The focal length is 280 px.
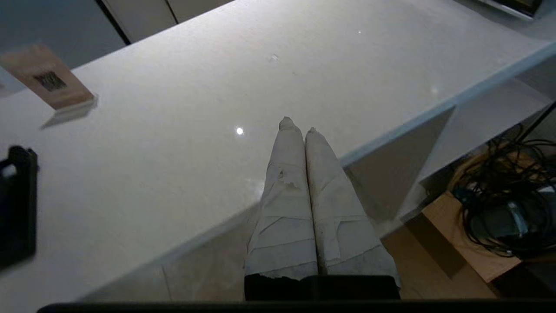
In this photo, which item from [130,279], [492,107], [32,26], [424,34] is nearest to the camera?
[130,279]

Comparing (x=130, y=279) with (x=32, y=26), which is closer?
(x=130, y=279)

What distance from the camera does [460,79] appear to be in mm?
515

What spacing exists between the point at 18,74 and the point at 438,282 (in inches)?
57.25

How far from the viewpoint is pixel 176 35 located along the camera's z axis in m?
0.716

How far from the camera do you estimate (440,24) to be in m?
0.595

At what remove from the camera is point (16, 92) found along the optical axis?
69.0 cm

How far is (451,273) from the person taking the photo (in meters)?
1.132

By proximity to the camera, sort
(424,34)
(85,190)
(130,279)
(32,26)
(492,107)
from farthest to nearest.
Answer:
(32,26), (492,107), (424,34), (85,190), (130,279)

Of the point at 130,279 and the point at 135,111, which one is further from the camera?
the point at 135,111

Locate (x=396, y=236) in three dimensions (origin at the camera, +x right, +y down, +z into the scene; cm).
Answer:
(51.3, 34.0, 122.1)

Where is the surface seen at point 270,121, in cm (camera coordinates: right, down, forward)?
(-1.6, -6.9, 52.2)

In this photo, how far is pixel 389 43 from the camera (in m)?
0.584

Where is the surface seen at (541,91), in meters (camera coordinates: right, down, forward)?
(0.839, -0.215, 0.884)

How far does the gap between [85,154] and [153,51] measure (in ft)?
1.002

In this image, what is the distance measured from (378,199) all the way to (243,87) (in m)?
0.866

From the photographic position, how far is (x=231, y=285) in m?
1.215

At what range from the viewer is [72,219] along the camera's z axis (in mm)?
481

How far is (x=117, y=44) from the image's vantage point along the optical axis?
5.510ft

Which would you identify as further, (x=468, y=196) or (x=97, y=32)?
(x=97, y=32)

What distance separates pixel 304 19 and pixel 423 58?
28.8cm

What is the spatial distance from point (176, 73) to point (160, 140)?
186mm

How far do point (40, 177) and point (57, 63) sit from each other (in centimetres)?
22.8
